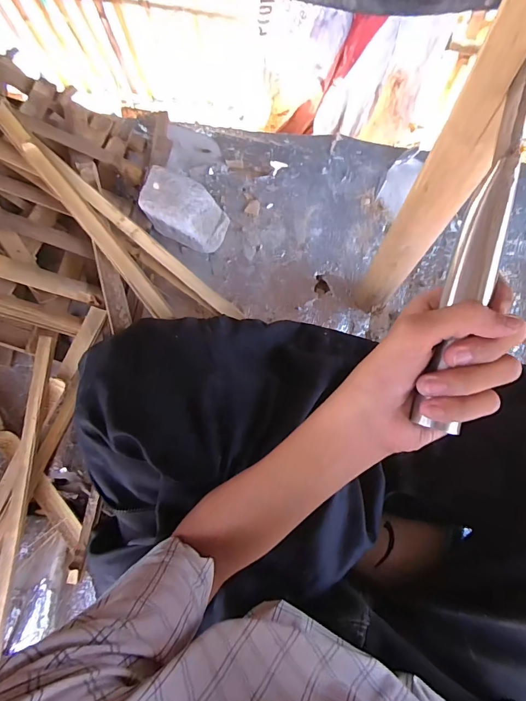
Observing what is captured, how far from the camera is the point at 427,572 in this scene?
44.3 cm

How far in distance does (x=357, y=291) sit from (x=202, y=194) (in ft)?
1.077

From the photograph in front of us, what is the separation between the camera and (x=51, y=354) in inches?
24.31

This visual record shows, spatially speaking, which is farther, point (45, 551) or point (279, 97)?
point (279, 97)

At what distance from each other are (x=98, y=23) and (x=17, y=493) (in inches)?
64.80

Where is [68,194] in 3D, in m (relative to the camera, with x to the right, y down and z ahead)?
(-0.323, -0.258, 0.633)

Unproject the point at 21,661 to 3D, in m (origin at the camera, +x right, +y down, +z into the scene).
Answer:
(-0.133, 0.171, 0.210)

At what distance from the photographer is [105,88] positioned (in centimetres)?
168.6

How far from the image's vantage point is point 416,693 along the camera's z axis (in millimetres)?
370

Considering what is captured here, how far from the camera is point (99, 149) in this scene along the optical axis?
2.455ft

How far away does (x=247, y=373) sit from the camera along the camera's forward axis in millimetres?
528

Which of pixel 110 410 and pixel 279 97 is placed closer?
pixel 110 410

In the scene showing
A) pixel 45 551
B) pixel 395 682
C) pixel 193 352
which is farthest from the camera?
pixel 45 551

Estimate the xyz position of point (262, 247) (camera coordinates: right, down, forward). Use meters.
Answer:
(-0.001, -0.200, 0.747)

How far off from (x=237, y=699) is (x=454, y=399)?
10.59 inches

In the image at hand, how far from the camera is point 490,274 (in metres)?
0.248

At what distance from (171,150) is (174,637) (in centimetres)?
81.0

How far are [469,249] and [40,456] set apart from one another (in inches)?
25.01

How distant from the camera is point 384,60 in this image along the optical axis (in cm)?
106.9

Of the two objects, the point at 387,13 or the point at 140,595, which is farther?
the point at 387,13

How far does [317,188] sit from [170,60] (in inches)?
45.06

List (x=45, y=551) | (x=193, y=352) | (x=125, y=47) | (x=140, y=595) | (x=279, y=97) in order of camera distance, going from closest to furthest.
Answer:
(x=140, y=595) < (x=193, y=352) < (x=45, y=551) < (x=279, y=97) < (x=125, y=47)

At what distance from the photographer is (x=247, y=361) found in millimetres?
560
